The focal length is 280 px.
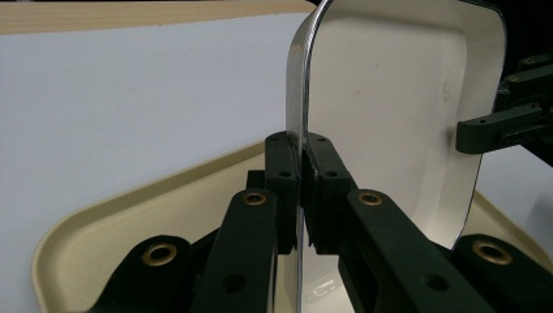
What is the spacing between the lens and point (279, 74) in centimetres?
37.3

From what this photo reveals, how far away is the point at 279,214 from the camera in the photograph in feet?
0.272

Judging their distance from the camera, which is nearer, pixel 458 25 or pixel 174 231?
pixel 458 25

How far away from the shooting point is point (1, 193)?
7.26 inches

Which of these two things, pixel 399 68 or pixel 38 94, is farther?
pixel 38 94

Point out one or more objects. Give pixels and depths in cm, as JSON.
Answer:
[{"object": "tray", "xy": [131, 215], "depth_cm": 19.6}, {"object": "dish", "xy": [391, 118], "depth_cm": 16.5}]

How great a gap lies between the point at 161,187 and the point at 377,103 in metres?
0.160

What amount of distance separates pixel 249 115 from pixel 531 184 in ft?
1.296

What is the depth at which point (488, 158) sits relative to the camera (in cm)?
39.7

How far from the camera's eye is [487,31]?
0.517 ft

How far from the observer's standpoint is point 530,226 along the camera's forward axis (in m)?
0.327

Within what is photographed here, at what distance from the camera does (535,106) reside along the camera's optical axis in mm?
159

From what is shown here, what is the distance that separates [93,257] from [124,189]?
0.174 feet

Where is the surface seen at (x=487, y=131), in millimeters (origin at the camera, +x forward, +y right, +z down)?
(162, 121, -15)

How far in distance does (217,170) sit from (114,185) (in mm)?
78

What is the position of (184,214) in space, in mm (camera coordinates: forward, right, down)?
(208, -68, 43)

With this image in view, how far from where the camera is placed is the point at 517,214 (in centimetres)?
33.4

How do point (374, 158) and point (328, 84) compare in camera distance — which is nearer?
point (328, 84)
